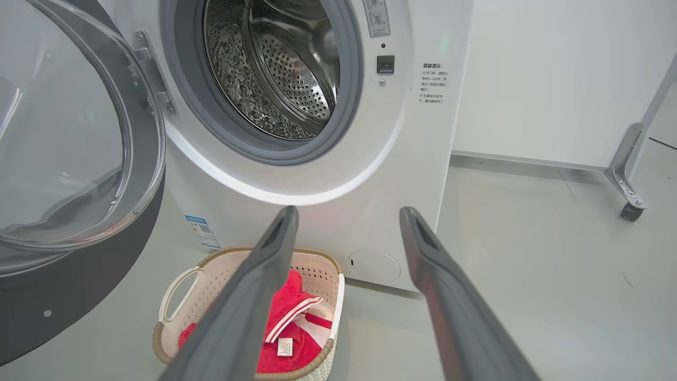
- For the spot at pixel (103,320) and the spot at pixel (154,344), whose distance to the camera is larger?
= spot at pixel (103,320)
- Compare the depth of the spot at pixel (192,170) and the spot at pixel (576,119). Which is farther?
= spot at pixel (576,119)
- More than 360 mm between the camera and the spot at pixel (381,271)? Return a boolean.
= true
- How far are the spot at pixel (103,320) and the spot at pixel (192,170) from each other in millimeters? Number only.
= 403
- The spot at pixel (215,196) vs the spot at pixel (391,99), which is nearer the lens?
= spot at pixel (391,99)
